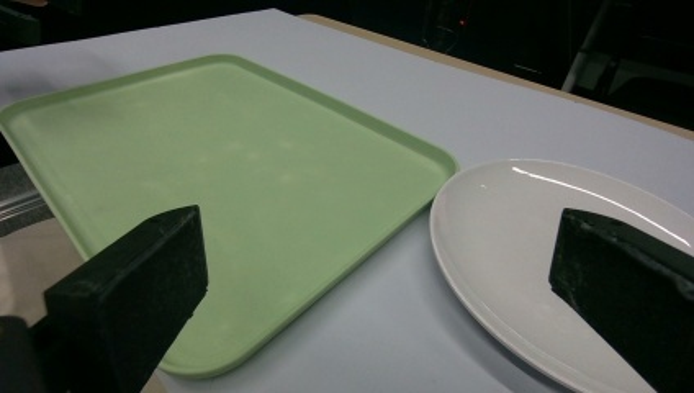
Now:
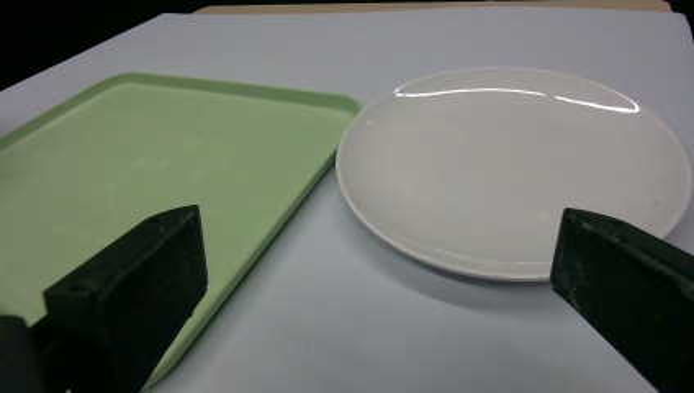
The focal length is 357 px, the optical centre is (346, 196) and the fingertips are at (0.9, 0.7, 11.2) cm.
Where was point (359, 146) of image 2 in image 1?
[454, 205]
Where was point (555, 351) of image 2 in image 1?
out of view
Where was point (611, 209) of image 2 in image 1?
out of view
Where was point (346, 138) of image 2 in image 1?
[444, 191]
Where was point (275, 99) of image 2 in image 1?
[374, 129]
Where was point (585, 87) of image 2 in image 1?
[680, 220]
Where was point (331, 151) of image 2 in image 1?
[427, 200]
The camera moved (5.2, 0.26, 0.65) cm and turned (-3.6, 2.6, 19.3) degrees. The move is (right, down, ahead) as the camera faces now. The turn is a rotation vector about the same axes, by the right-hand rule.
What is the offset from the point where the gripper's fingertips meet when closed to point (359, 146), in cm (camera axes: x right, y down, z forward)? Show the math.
Same point in image 1: (454, 205)
Lens distortion: small
Corrected for the turn = (454, 205) rotated by (3.6, -2.6, -19.3) degrees = (430, 150)
Shift in x = 430 − 359 = 71 px
Pixels from centre = 430 − 346 = 84 px
Depth = (focal length × move right − pixels from centre × move ahead) ÷ shift = (357 × 5.2 − 84 × 0.65) ÷ 71 = (1856.4 − 54.6) ÷ 71 = 1801.8 ÷ 71 = 25.4 cm
Right of the camera = (x − centre x) × depth ÷ focal length = (359 − 346) × 25.4 ÷ 357 = 0.9 cm
Down from the camera = (y − centre y) × depth ÷ focal length = (146 − 196) × 25.4 ÷ 357 = -3.6 cm
Offset = (right, down, depth) − fingertips = (0.9, -3.6, 25.4) − (0.9, 0.7, 11.2) = (0.0, -4.3, 14.2) cm
Would the fingertips close on that exact spot? no
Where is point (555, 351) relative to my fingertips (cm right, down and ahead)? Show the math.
Same point in image 1: out of view, so can't triangulate
Depth ≈ 15.2 cm
Right of the camera = (x − centre x) × depth ÷ focal length = (555 − 346) × 15.2 ÷ 357 = 8.9 cm
Down from the camera = (y − centre y) × depth ÷ focal length = (351 − 196) × 15.2 ÷ 357 = 6.6 cm
Offset = (right, down, depth) − fingertips = (8.9, 6.6, 15.2) − (0.9, 0.7, 11.2) = (8.0, 5.9, 4.0) cm
Would the fingertips close on that exact spot? no
